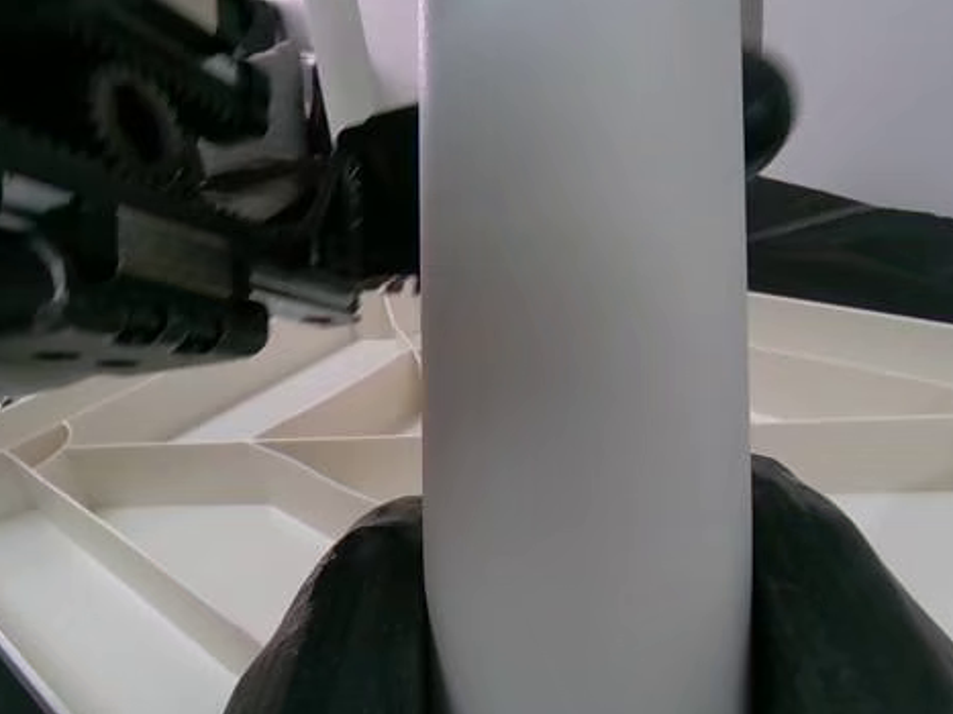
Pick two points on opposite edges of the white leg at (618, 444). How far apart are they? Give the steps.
Physical size ≈ 2.6 cm
Opposite edges: (425, 446), (745, 443)
Size in pixels = √((745 - 425)² + (446 - 443)²) = 320 px
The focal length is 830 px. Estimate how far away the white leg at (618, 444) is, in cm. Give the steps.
Distance = focal length × physical size / size in pixels = 830 × 2.6 / 320 = 6.7 cm
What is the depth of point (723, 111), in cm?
6.7
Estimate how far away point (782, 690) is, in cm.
5.9
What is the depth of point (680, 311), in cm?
6.3
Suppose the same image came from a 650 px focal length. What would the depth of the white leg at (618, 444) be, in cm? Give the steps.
Distance = focal length × physical size / size in pixels = 650 × 2.6 / 320 = 5.3 cm
